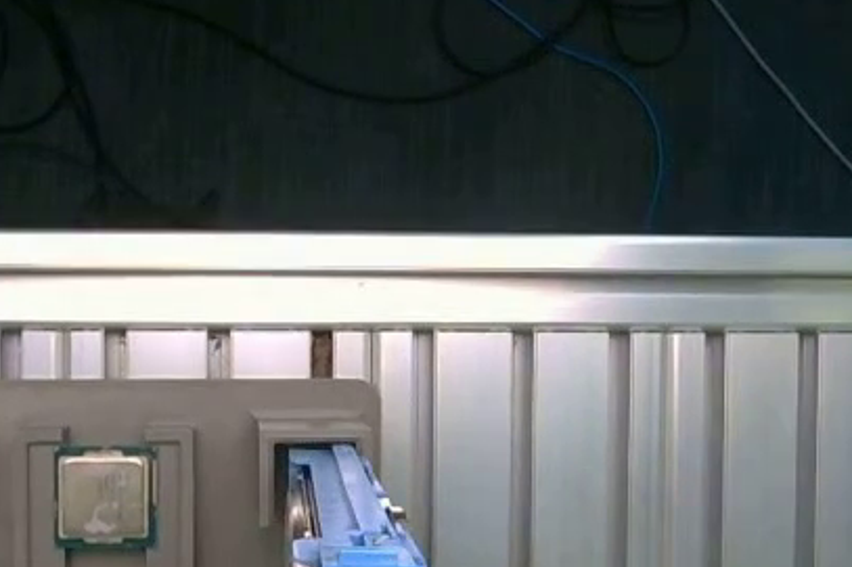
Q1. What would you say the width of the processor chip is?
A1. around 3.4 centimetres

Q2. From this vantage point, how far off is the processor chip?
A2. around 29.9 centimetres

